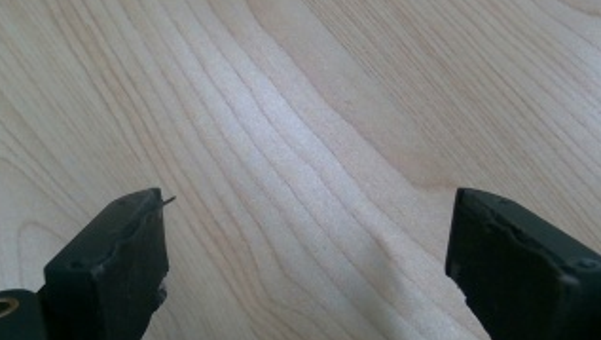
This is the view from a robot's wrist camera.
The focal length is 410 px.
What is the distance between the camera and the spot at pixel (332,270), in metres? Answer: 0.135
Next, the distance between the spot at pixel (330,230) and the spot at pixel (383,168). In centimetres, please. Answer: 2.9
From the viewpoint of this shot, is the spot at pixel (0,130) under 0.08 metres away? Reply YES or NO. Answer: NO
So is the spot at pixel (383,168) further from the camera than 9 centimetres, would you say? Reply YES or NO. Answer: YES
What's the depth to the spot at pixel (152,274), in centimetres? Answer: 8.5
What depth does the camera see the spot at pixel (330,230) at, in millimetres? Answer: 139
